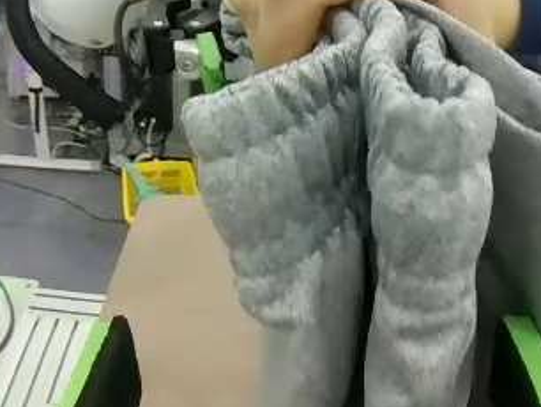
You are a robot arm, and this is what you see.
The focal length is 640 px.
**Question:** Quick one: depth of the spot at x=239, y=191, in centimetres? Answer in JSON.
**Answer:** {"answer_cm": 12.6}

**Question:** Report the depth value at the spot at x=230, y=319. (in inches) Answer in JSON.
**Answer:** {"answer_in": 27.7}

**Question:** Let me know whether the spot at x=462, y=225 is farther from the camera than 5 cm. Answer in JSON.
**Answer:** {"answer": true}

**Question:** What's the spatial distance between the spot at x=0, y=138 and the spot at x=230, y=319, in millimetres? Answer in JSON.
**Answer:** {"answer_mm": 2415}

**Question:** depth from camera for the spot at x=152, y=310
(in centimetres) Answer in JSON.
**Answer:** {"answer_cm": 70.7}

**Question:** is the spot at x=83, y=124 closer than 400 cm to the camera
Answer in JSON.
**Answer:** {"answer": true}

